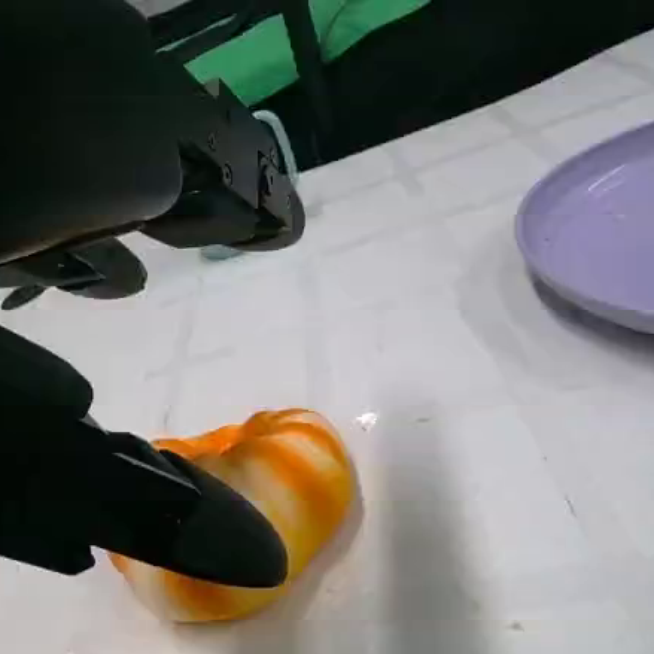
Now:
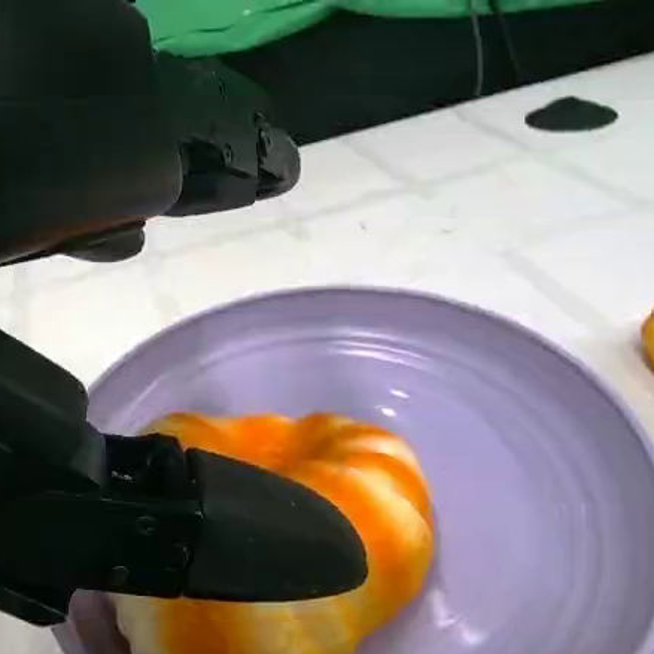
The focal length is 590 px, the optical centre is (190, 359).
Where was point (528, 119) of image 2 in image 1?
out of view
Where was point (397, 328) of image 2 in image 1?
out of view
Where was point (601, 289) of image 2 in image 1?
out of view
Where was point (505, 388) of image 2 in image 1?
out of view
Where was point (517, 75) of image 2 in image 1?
out of view
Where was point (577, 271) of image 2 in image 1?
out of view
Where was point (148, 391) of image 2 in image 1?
[576, 197]
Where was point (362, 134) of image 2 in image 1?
out of view
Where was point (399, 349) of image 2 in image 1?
out of view
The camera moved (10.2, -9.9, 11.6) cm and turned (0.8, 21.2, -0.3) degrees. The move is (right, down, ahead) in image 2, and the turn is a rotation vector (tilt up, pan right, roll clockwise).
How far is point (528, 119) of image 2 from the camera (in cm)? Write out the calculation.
Match in image 1: out of view, so can't triangulate
Estimated depth: about 43.7 cm
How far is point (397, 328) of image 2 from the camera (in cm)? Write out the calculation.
Match in image 1: out of view, so can't triangulate
Estimated depth: about 26.0 cm
